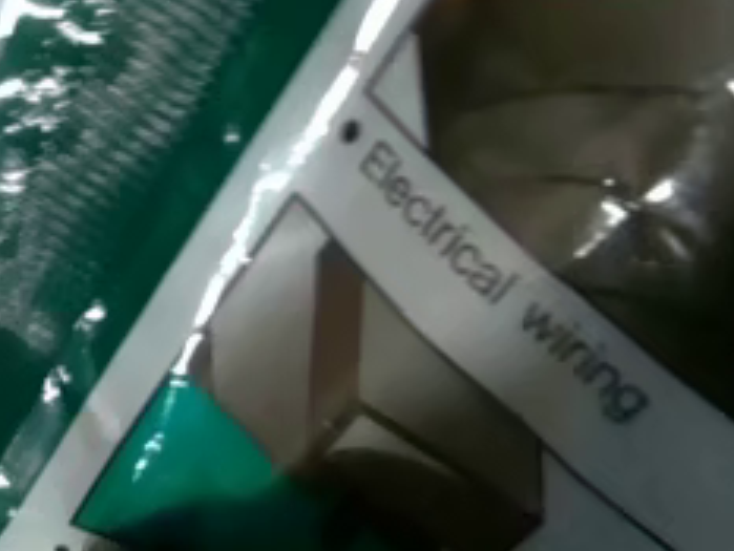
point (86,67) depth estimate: 81 millimetres
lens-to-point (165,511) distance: 87 millimetres
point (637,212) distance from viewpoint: 74 millimetres
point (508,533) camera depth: 80 millimetres
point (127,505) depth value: 88 millimetres
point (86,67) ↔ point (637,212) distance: 43 millimetres
